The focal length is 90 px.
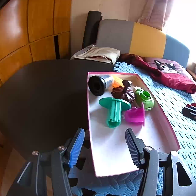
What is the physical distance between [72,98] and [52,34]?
1010 mm

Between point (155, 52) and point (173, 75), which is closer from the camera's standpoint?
point (173, 75)

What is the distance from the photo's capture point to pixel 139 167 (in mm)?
57

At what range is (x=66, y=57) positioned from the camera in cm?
122.8

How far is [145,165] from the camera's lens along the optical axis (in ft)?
0.182

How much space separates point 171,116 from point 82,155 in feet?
0.902

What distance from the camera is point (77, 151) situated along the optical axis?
83 millimetres

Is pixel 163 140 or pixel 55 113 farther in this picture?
pixel 55 113

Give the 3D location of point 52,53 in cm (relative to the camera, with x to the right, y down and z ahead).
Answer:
(-54.8, -54.4, 94.7)

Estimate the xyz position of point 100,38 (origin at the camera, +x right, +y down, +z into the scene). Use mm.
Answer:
(14, -660, 880)

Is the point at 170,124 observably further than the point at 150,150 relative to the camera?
Yes

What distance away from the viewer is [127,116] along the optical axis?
0.643 ft

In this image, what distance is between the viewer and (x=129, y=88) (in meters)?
0.299

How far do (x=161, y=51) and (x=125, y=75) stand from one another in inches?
32.21

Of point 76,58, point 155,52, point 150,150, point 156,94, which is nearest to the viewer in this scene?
point 150,150

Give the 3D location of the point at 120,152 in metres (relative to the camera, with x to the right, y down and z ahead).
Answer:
(0.043, 0.104, 0.154)

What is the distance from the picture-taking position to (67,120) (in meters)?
0.216

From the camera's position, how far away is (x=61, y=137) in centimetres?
18.1

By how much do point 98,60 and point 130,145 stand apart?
0.546 meters

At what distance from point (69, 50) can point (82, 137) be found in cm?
146.0

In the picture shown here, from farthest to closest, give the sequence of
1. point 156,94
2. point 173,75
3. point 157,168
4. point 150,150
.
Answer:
point 173,75 > point 156,94 > point 150,150 > point 157,168

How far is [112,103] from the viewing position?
202 mm
